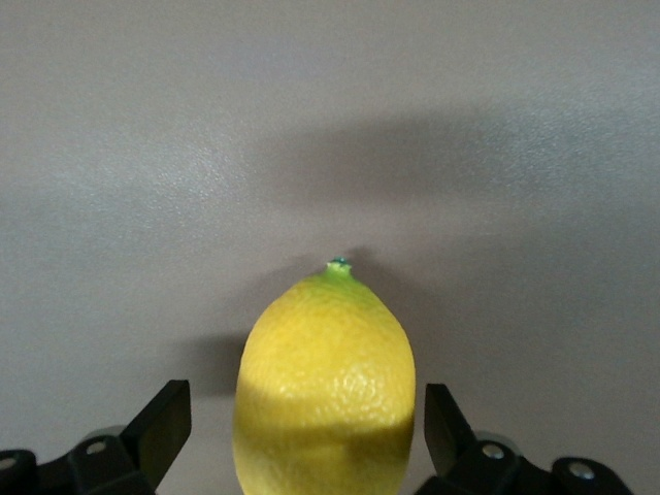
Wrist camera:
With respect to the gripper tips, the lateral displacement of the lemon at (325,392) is 0.008 meters right.
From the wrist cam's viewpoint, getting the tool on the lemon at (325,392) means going up.
